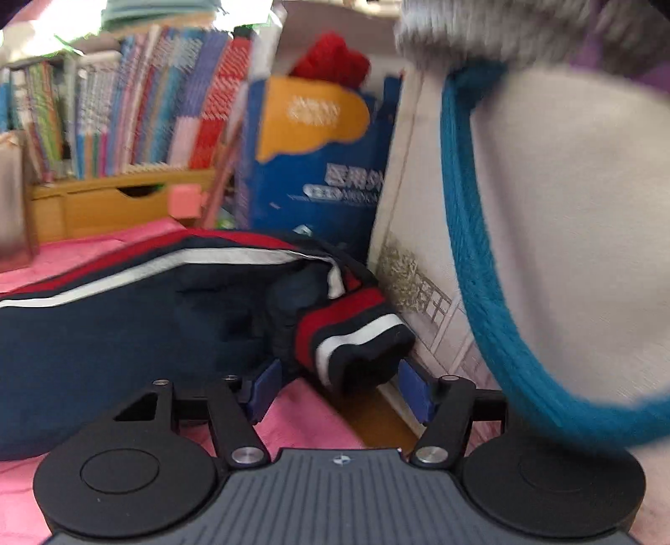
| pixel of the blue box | <318, 167> |
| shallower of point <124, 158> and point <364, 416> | Point <364, 416>. |
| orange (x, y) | Orange not found. |
